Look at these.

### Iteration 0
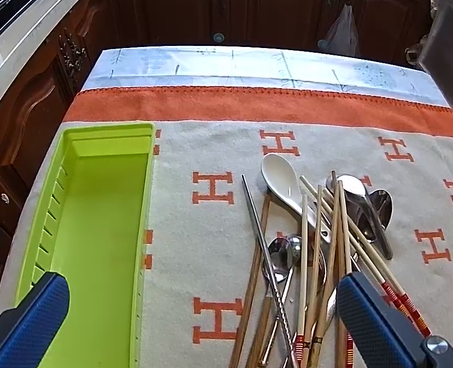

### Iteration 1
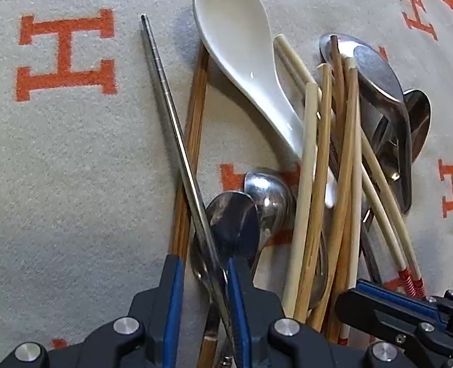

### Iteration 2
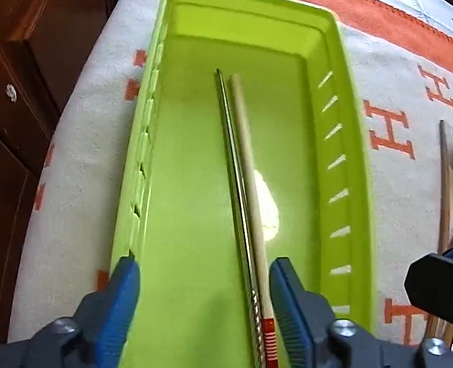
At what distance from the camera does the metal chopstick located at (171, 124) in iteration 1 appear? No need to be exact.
~14 cm

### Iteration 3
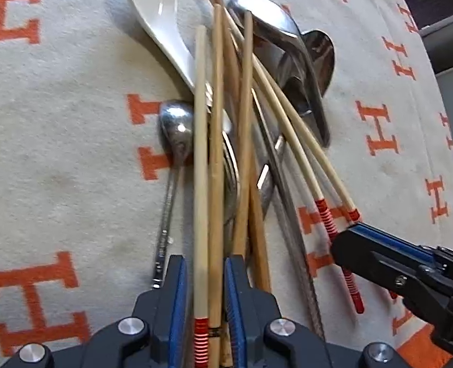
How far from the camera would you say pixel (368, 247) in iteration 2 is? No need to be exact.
~14 cm
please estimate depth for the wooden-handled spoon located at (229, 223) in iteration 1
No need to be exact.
~13 cm
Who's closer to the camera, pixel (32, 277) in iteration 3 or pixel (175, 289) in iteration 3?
pixel (175, 289) in iteration 3
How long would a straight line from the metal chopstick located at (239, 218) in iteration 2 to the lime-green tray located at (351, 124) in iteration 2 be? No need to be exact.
~8 cm
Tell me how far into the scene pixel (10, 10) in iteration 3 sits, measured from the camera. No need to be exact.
~13 cm
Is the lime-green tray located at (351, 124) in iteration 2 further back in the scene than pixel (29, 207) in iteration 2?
no
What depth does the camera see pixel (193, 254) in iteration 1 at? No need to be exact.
~14 cm
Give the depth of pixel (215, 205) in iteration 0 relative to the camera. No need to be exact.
~35 cm
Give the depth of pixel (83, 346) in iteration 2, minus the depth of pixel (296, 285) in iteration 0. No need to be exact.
-23 cm
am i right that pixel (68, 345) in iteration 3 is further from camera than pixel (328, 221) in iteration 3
no
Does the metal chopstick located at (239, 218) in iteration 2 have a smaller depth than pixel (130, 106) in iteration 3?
no
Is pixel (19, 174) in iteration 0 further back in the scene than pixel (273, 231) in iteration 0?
yes
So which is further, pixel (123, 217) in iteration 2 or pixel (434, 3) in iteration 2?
pixel (434, 3) in iteration 2
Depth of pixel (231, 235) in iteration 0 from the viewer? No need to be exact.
~33 cm
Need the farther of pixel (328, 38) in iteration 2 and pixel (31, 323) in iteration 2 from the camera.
pixel (328, 38) in iteration 2
